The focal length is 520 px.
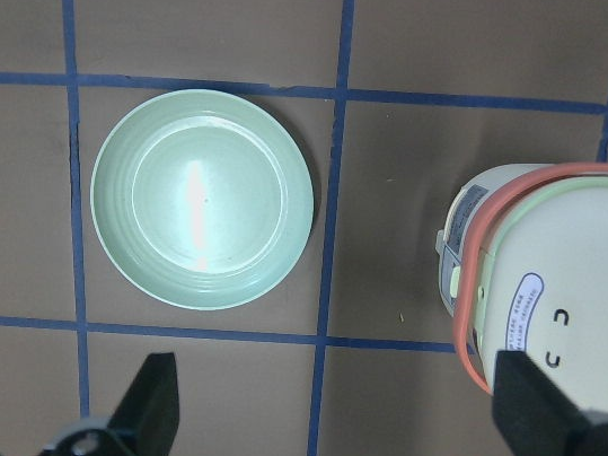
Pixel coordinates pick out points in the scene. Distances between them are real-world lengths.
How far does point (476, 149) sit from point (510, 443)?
38.6 centimetres

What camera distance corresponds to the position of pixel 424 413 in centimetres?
52.3

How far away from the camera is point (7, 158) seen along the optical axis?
48.4 centimetres

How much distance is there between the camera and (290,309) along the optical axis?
50.7 centimetres

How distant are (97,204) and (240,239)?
136 millimetres

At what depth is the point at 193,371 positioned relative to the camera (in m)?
0.52

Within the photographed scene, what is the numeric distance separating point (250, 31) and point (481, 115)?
221mm

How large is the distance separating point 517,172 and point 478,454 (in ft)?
0.97

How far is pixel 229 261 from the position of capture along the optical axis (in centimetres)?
49.7

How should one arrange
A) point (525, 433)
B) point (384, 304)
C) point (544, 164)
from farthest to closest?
1. point (384, 304)
2. point (544, 164)
3. point (525, 433)

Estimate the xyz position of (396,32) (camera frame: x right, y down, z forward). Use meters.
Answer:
(0.082, -0.174, 0.468)

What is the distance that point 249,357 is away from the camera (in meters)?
0.52

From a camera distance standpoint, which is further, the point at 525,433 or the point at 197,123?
the point at 197,123

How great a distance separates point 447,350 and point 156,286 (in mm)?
289

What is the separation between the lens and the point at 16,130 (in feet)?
1.58

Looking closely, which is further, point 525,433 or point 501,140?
point 501,140

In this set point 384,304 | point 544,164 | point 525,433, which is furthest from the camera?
point 384,304

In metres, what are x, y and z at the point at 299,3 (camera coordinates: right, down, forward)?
(-0.004, -0.198, 0.464)

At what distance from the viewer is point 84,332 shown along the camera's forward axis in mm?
511

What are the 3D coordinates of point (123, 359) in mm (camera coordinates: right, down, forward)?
(-180, 131, 515)

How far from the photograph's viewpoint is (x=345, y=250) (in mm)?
498

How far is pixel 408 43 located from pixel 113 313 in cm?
37.6
